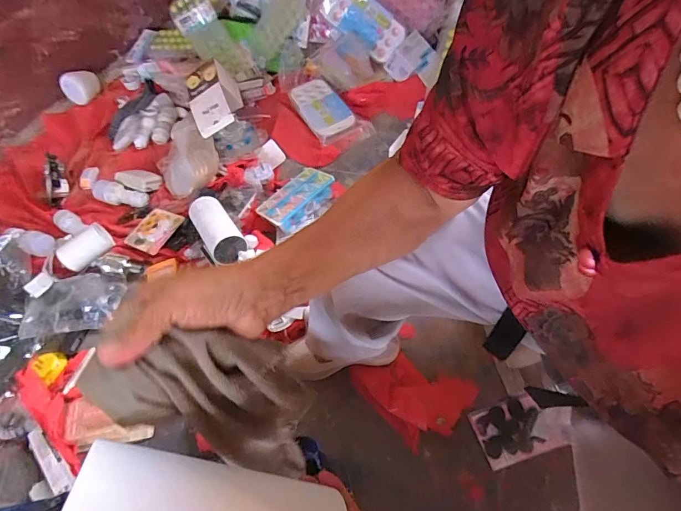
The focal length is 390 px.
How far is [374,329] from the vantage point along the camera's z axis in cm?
48.3

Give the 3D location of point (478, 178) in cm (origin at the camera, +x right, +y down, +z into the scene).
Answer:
(11.4, -6.4, 32.5)

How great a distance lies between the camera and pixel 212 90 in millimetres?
1094

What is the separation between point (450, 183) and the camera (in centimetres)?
34.0

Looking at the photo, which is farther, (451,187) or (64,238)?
(64,238)

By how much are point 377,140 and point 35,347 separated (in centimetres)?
97.9

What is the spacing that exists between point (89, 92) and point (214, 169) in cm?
61.8

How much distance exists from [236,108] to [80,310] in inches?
27.00

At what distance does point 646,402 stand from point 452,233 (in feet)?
0.720

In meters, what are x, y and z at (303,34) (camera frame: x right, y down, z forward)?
(-0.116, -0.699, 1.247)

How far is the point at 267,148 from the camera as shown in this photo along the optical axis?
43.80 inches

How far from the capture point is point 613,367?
0.817ft

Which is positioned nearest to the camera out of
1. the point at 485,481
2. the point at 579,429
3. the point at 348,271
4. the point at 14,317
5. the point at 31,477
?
the point at 348,271

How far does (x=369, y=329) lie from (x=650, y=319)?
305mm

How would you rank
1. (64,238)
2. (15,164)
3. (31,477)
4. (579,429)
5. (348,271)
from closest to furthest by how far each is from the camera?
(348,271)
(579,429)
(31,477)
(64,238)
(15,164)

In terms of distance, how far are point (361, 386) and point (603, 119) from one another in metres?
0.648

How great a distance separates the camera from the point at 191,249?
92.2cm

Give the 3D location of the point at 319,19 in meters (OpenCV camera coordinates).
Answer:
(-0.067, -0.744, 1.246)

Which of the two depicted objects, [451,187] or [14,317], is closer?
[451,187]

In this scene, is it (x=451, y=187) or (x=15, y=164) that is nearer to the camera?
(x=451, y=187)

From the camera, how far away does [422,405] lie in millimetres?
726

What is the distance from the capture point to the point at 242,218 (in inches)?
39.17

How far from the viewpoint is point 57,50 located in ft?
4.115
